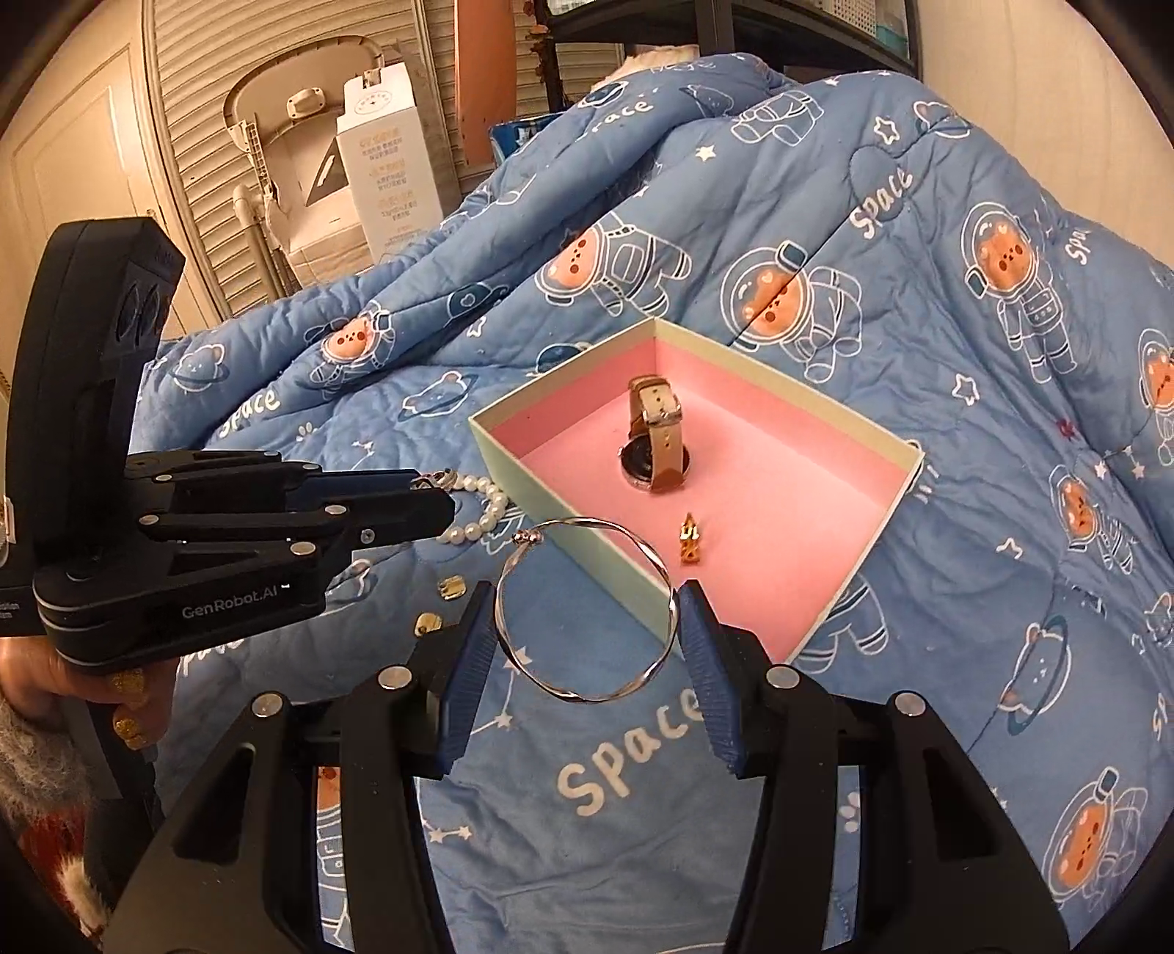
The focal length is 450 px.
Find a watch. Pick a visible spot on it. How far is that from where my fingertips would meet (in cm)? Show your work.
Where the fingertips would meet: pixel (589, 597), depth ~ 12.9 cm
Watch: pixel (654, 459), depth ~ 23.1 cm
Ahead = object depth - fingertip depth = 23.1 - 12.9 = 10.2 cm
Right of the fingertips ~ 3.4 cm
Down from the fingertips ~ -4.4 cm
Straight-line distance = sqrt(ahead**2 + right**2 + down**2) = sqrt(10.2**2 + 3.4**2 + (-4.4)**2) = 11.6 cm
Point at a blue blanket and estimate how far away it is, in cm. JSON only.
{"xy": [947, 303], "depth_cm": 23.7}
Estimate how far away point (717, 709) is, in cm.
7.8
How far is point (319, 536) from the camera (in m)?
0.112
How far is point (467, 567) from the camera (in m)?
0.236
